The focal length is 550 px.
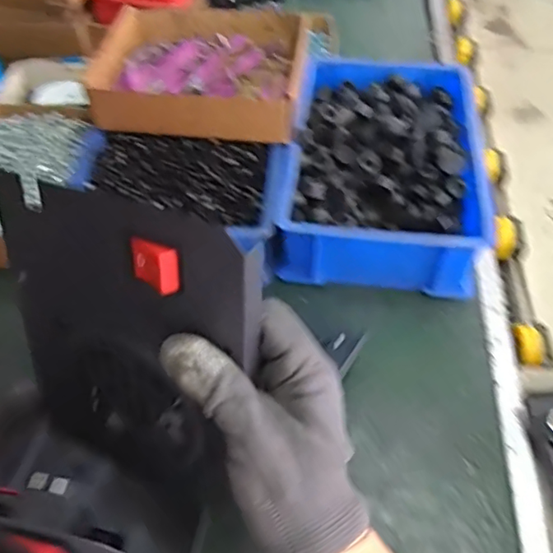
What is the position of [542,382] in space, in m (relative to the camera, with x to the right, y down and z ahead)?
(0.236, 0.094, 0.490)

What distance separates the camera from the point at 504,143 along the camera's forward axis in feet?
2.727

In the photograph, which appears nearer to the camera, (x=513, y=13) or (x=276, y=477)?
(x=276, y=477)

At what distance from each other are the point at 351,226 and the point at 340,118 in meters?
0.159

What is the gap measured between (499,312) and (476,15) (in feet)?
2.577

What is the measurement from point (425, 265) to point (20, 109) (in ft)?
1.740

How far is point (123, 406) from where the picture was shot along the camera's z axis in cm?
31.5

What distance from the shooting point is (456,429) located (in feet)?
1.532

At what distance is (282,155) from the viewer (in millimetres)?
573

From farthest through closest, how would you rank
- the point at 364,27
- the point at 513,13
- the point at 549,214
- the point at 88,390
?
the point at 513,13, the point at 364,27, the point at 549,214, the point at 88,390

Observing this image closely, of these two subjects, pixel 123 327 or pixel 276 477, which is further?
pixel 123 327

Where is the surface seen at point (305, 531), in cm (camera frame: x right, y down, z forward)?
(1.2, 10.7, 23.2)

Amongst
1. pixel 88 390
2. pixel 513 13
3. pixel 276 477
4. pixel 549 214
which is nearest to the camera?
pixel 276 477

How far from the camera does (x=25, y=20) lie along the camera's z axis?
0.835 metres

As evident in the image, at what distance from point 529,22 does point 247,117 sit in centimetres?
85.2

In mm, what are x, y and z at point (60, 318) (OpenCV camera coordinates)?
(-119, 23, 304)

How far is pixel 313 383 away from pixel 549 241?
1.931ft

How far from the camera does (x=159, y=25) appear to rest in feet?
2.178

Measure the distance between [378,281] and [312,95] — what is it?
274 millimetres

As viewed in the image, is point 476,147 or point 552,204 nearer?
point 476,147

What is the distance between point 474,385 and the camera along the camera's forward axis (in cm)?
49.6

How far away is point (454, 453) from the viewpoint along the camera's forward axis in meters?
0.454

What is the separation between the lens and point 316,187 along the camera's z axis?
0.546 meters
